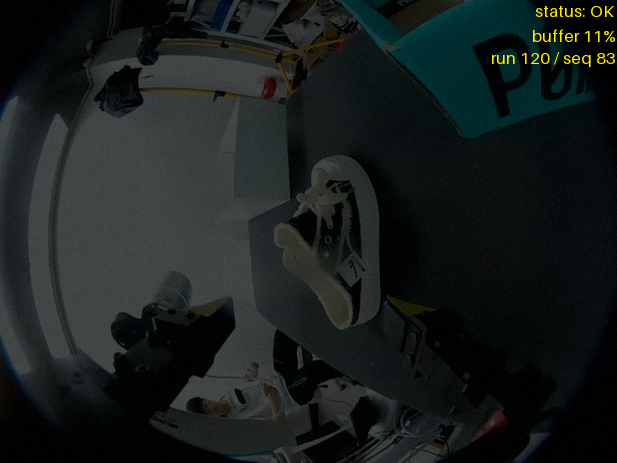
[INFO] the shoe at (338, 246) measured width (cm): 14.0
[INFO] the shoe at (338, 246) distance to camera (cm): 24.5
